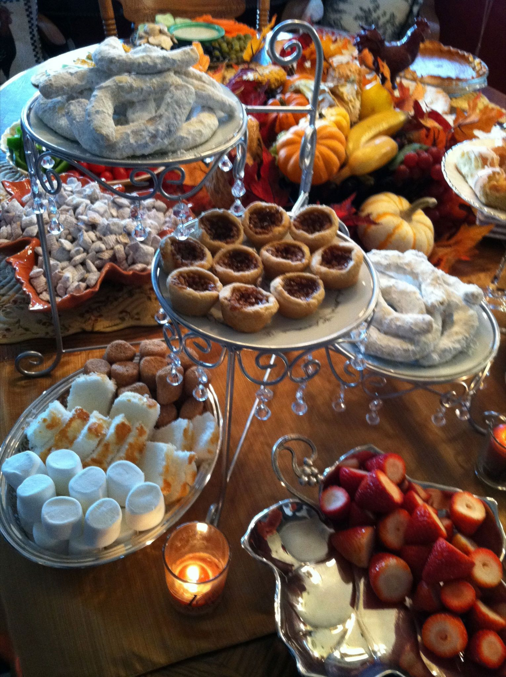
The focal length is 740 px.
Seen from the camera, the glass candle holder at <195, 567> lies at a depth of 64 cm.
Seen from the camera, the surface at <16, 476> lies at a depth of 65 cm.
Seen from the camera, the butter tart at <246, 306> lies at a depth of 57 cm.
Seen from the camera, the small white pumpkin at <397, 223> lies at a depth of 97 cm.
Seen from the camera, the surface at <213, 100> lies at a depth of 62 cm.
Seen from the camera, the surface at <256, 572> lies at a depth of 67 cm.
